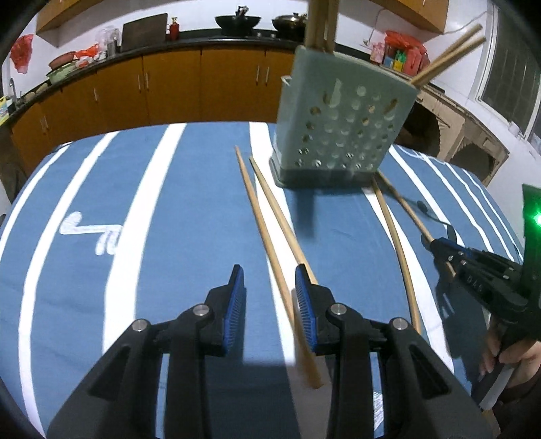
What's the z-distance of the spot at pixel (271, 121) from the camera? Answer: 130.5 cm
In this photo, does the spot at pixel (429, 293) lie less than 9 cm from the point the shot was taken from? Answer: No
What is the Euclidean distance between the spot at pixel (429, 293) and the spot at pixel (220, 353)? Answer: 19.9 cm
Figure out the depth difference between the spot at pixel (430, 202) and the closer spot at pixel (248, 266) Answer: 9.9 cm
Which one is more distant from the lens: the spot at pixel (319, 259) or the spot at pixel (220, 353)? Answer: The spot at pixel (319, 259)
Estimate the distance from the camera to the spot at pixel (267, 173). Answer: 23.0 cm
